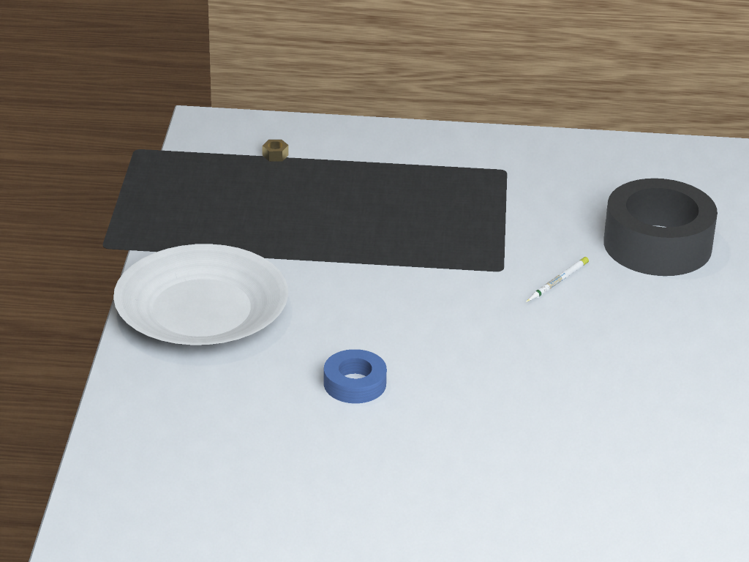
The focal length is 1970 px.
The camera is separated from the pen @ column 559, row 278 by 6.6 feet.
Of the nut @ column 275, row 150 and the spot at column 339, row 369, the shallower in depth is the spot at column 339, row 369.
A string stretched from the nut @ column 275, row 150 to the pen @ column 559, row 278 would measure 1.2 feet.
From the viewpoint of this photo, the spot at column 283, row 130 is 7.4 feet away.
